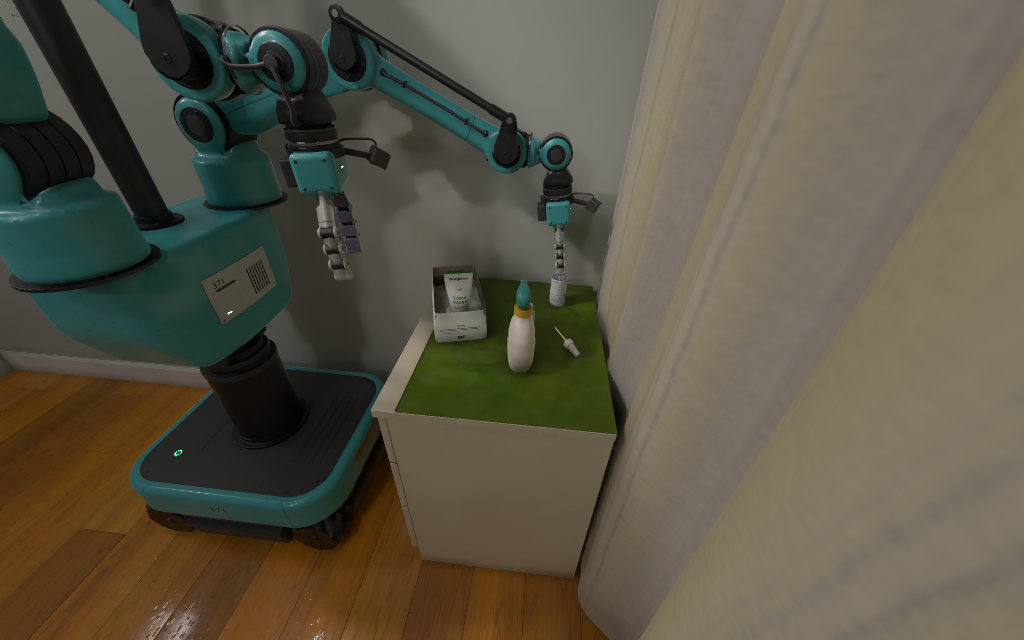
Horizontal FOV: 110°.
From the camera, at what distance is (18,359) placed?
4.916 feet

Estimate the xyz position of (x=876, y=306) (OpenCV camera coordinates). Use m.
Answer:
(0.184, -0.007, 0.183)

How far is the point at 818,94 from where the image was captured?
9.64 inches

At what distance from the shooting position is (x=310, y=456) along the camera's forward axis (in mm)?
969

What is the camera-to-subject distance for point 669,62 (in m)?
0.526

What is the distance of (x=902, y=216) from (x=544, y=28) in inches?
29.70

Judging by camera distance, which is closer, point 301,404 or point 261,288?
point 261,288

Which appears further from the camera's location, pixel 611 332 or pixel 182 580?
pixel 182 580

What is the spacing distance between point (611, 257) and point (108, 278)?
0.855 m

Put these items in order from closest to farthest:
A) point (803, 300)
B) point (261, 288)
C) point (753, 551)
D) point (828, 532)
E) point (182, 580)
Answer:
point (828, 532) < point (753, 551) < point (803, 300) < point (261, 288) < point (182, 580)

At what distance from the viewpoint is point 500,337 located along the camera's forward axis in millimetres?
830

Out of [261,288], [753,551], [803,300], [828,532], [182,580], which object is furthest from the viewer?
[182,580]

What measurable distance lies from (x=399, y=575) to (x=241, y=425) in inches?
22.62

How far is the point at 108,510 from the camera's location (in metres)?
1.070

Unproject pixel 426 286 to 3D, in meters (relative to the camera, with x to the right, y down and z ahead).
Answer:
(-0.263, -0.103, 1.115)

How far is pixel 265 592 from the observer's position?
36.05 inches

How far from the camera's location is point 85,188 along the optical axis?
1.702ft

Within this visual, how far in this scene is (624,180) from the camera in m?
0.688

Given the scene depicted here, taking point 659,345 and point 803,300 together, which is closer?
point 803,300

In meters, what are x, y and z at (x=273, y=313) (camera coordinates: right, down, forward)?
(-0.582, -0.016, 0.883)

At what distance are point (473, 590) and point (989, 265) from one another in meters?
1.107

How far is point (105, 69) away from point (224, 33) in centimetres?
84.8

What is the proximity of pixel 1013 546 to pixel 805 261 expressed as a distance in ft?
0.684
